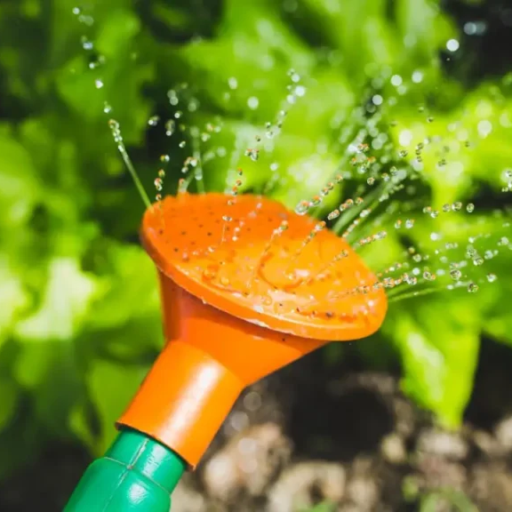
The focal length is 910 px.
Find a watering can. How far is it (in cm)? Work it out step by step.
Position in the image: (226, 332)
Endpoints: (97, 510), (305, 215)
Size in pixels = √((305 - 97)² + (510 - 215)²) = 361 px
Actual size ≈ 12.0 cm
Depth = focal length × actual size / size in pixels = 910 × 12.0 / 361 = 30.2 cm
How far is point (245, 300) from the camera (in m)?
0.29
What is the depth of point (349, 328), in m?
0.29
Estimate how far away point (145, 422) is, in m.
0.30
